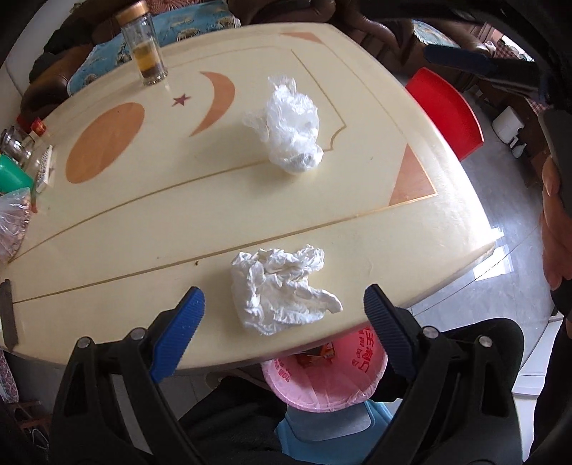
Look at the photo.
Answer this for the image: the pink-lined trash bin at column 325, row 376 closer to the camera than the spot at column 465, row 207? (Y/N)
N.
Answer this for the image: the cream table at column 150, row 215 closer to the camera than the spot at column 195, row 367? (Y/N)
N.
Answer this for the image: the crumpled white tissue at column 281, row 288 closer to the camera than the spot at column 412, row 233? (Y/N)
Y.
